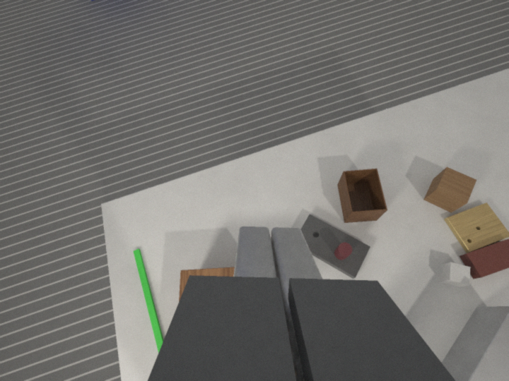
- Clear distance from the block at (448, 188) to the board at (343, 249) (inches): 5.0 inches
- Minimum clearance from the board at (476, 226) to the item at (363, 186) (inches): 4.0 inches
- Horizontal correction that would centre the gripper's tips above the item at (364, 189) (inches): 7.5 inches
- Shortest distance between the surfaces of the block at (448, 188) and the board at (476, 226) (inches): 0.2 inches
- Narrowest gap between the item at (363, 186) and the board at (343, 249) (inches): 0.8 inches
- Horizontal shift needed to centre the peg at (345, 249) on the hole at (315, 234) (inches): 1.8 inches
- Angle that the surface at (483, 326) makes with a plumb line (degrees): 0°
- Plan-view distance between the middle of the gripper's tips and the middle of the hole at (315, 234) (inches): 4.0 inches
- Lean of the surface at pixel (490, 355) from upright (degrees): 89°
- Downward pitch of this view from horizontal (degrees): 66°
